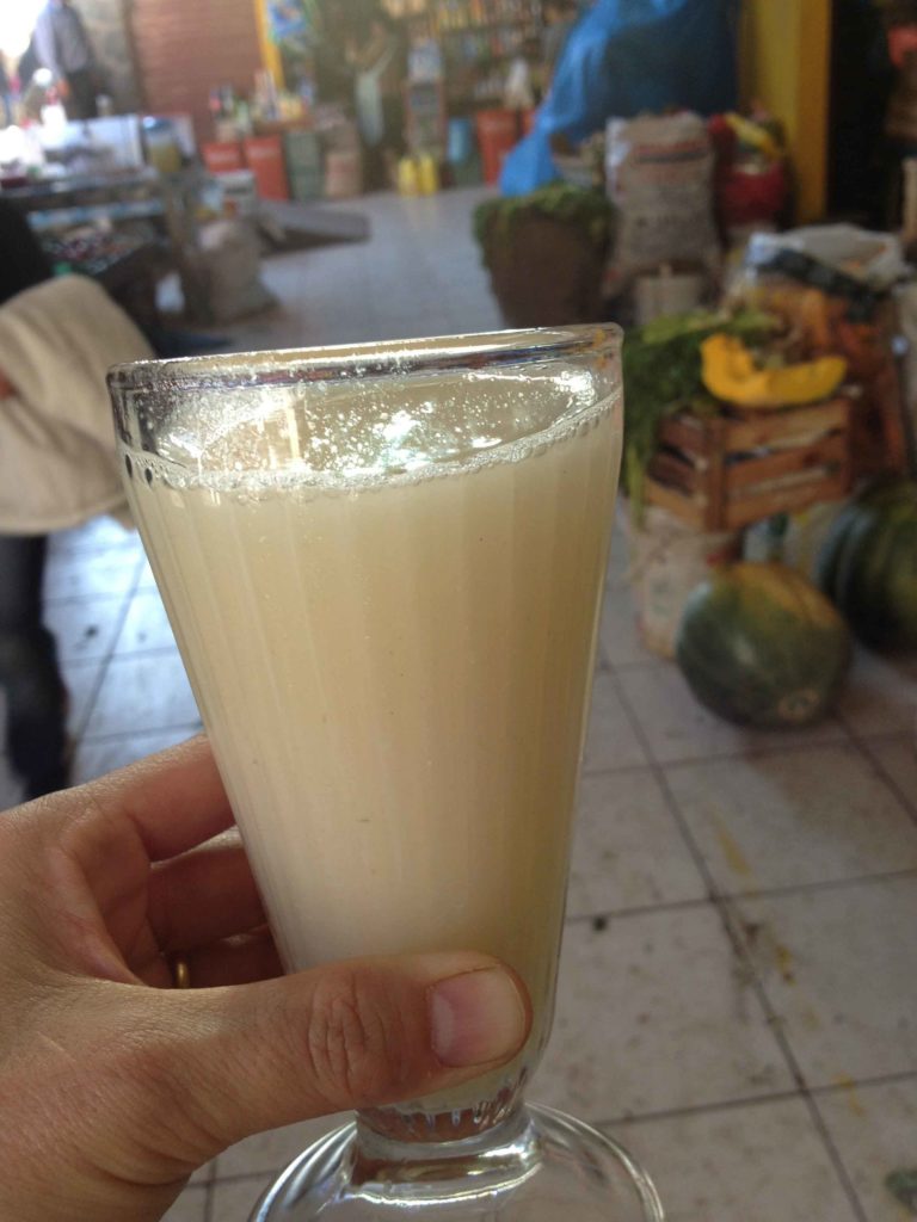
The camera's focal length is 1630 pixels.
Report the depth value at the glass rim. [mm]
264
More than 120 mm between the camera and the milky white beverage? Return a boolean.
True
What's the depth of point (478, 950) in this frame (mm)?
287
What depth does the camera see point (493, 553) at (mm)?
269
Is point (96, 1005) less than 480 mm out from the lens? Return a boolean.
True
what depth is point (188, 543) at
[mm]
272
